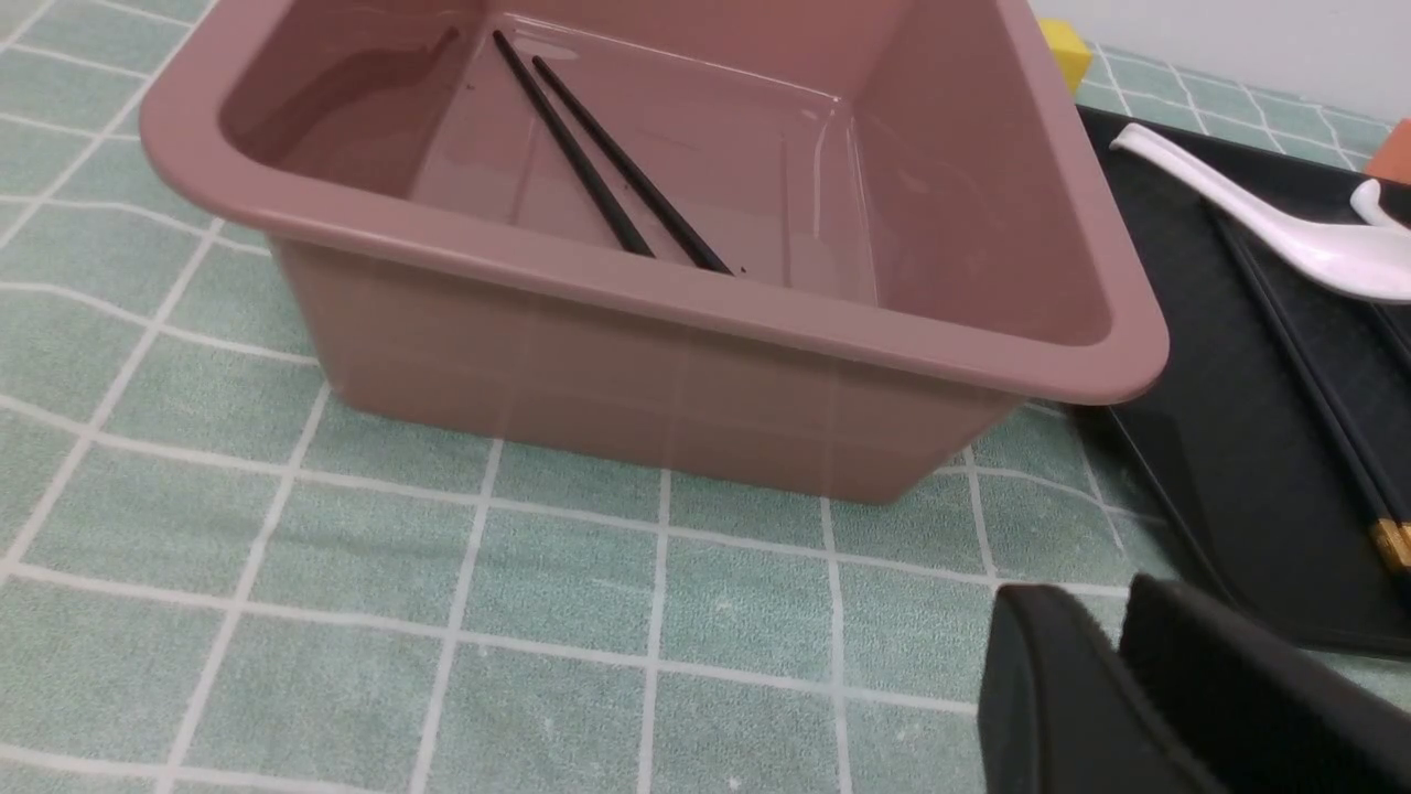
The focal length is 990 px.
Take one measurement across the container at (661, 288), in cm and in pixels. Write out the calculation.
Real size ≈ 20.6 cm
Opposite edges: (273, 251), (1135, 251)
Size in the image = 1135 - 273 = 862 px
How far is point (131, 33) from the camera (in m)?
0.360
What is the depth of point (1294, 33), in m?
0.595
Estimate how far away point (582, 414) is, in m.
0.257
